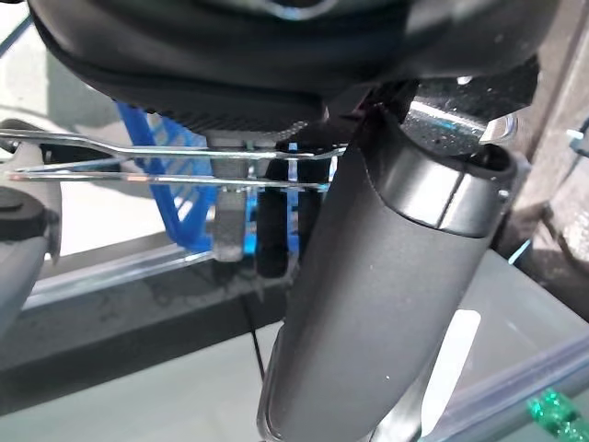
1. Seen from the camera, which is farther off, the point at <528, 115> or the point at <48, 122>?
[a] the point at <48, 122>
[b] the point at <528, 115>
b
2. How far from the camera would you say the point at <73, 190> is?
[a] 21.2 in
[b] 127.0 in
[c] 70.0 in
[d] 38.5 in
a
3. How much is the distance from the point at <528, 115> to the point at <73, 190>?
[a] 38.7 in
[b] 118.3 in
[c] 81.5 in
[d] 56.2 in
a
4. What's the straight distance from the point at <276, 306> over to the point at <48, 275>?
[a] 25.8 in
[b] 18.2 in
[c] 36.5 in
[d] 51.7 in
b
